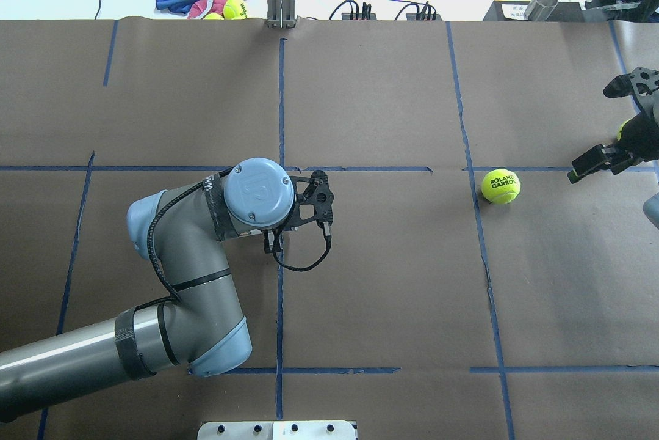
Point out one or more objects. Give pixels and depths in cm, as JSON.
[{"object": "yellow tennis ball", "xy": [498, 186], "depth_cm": 82.2}, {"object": "blue and pink cloth", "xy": [194, 8], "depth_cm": 116.9}, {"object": "yellow tennis ball on desk", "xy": [232, 9], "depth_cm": 111.6}, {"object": "aluminium frame post", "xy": [281, 13], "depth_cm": 99.2}]
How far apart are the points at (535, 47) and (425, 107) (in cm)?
33.3
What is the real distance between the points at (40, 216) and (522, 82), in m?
1.084
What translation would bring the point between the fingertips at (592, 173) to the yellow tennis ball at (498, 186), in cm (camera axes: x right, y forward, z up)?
-15.2, 4.0, -1.9
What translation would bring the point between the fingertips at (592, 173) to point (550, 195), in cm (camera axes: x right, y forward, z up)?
-1.3, 10.4, -3.3
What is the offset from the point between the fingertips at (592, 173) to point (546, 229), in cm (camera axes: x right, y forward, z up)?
-4.0, 7.3, -10.3
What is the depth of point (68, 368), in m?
0.458
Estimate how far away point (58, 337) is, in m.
0.481
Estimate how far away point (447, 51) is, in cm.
101.2
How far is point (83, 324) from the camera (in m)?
0.782
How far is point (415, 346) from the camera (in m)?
0.771
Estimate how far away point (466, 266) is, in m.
0.825
